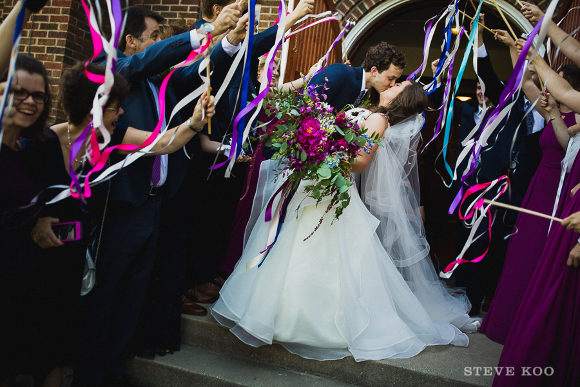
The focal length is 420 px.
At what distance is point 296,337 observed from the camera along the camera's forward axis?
2.29m

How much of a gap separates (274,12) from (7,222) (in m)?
3.67

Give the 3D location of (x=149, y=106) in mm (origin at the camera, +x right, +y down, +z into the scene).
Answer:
(-741, -461, 2227)

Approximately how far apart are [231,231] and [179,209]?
2.53 feet

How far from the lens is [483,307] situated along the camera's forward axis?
361 centimetres

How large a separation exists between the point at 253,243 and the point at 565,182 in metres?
1.94

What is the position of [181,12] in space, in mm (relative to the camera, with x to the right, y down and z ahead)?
(-1224, -2038, 4750)

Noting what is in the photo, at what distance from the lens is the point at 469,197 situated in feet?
13.7

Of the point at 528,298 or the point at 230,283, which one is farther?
the point at 230,283

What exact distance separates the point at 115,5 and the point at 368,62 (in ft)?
6.80

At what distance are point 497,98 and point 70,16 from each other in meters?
4.31

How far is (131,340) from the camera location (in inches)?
90.7

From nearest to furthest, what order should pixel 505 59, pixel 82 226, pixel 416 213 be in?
pixel 82 226 < pixel 416 213 < pixel 505 59

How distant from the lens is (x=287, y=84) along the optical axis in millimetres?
3328

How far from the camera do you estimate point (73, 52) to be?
182 inches

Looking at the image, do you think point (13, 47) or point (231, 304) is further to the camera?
point (231, 304)

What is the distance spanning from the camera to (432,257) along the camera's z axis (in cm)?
623

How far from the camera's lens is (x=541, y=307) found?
75.0 inches

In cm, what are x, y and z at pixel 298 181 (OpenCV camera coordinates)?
(5, -7, 240)

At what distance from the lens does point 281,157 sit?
94.3 inches

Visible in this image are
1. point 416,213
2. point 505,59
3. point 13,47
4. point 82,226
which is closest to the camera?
point 13,47

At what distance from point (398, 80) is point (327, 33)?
16.0 feet

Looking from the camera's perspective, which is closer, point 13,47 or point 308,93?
point 13,47
